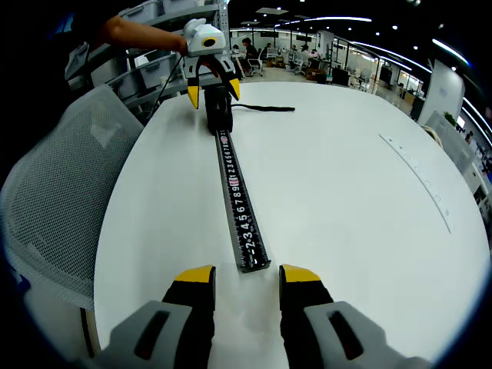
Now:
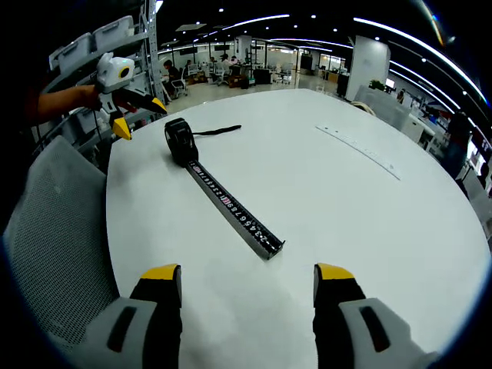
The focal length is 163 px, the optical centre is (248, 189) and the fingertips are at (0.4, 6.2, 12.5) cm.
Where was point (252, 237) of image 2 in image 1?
[237, 238]
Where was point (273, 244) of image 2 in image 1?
[257, 257]
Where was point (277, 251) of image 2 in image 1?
[258, 269]
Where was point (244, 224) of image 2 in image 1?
[238, 217]
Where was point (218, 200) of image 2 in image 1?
[226, 179]
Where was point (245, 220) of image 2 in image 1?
[242, 212]
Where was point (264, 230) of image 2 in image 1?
[256, 234]
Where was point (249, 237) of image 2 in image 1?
[234, 236]
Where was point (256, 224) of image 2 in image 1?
[251, 223]
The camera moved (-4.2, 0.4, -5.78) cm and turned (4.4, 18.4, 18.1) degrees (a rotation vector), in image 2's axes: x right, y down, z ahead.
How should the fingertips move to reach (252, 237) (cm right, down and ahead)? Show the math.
In image 1: (237, 238)
Lens distortion: small
Without the rotation = (237, 238) rotated by (-4.4, -18.4, -18.1) degrees = (201, 265)
Shift in x = 201 - 252 = -51 px
Pixels from centre = 201 - 248 = -47 px
Depth = (focal length · move right - pixels from centre · move ahead) / shift = (163 · (-4.2) - (-47) · (-5.78)) / (-51) = (-684.6 - 271.66) / (-51) = -956.26 / (-51) = 18.8 cm
Right of the camera ≈ 0.4 cm
Down from the camera ≈ 5.7 cm
Offset = (right, down, depth) - fingertips = (0.4, 5.7, 18.8) - (0.4, 6.2, 12.5) = (0.0, -0.5, 6.3) cm
Between the fingers? no
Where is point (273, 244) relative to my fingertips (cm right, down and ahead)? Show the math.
In image 1: (257, 257)
Lens distortion: small
Without the rotation = (257, 257) rotated by (-4.4, -18.4, -18.1) degrees = (228, 275)
Shift in x = 228 - 273 = -45 px
Pixels from centre = 228 - 248 = -20 px
Depth = (focal length · move right - pixels from centre · move ahead) / shift = (163 · (-4.2) - (-20) · (-5.78)) / (-45) = (-684.6 - 115.6) / (-45) = -800.2 / (-45) = 17.8 cm
Right of the camera ≈ 2.8 cm
Down from the camera ≈ 6.3 cm
Offset = (right, down, depth) - fingertips = (2.8, 6.3, 17.8) - (0.4, 6.2, 12.5) = (2.4, 0.1, 5.3) cm
Between the fingers? no
